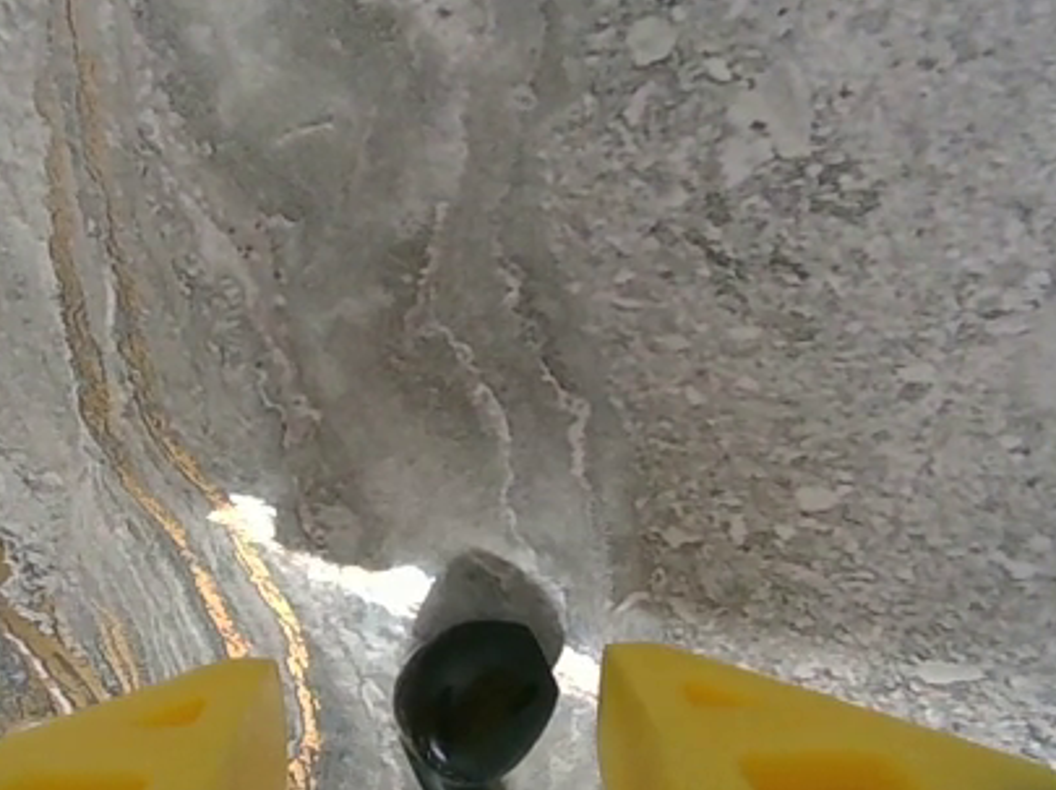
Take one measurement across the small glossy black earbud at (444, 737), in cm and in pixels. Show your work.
Physical size ≈ 1.2 cm
Endpoints: (398, 725), (519, 759)
Size in pixels = √((519 − 398)² + (759 − 725)²) = 126 px
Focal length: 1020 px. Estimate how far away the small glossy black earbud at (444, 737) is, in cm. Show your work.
Distance = focal length × physical size / size in pixels = 1020 × 1.2 / 126 = 9.7 cm
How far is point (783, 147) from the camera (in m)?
0.088
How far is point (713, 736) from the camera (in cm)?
7.2
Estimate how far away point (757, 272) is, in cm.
9.2
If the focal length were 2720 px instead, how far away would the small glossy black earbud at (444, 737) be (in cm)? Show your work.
Distance = focal length × physical size / size in pixels = 2720 × 1.2 / 126 = 25.9 cm
